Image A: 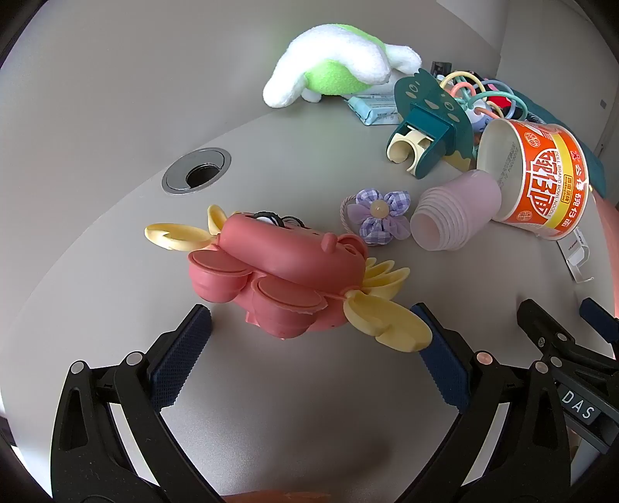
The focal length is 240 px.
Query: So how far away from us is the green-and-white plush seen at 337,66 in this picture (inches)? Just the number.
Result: 6.3
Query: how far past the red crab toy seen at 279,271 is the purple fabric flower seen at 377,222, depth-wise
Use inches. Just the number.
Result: 1.9
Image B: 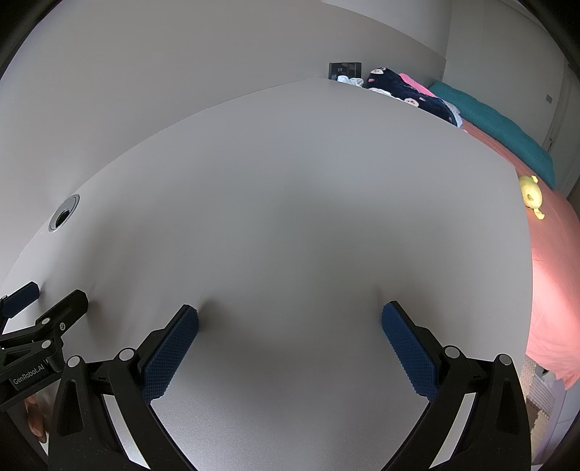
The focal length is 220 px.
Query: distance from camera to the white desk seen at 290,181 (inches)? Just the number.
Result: 7.0
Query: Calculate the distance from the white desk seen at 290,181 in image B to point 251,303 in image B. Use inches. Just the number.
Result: 4.1
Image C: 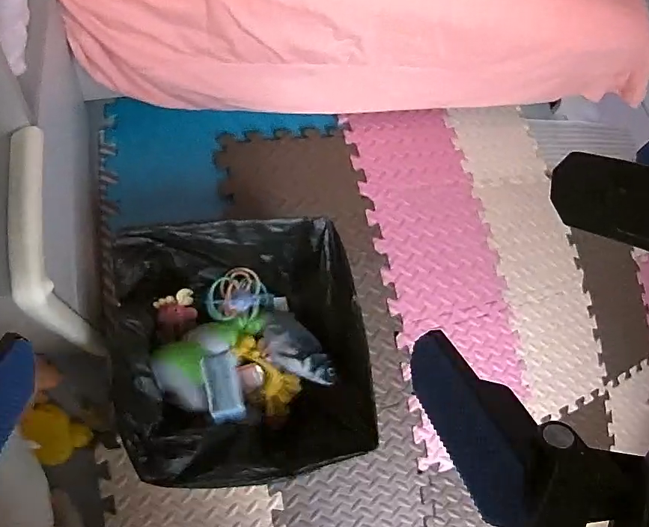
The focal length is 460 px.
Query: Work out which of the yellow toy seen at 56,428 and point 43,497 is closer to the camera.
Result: point 43,497
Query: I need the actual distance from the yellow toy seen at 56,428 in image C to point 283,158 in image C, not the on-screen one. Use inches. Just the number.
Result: 26.9
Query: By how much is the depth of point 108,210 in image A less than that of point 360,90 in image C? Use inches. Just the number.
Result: 29.0
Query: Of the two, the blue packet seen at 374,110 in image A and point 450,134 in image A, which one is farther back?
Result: blue packet seen at 374,110 in image A
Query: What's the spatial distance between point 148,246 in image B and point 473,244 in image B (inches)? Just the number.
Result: 10.1
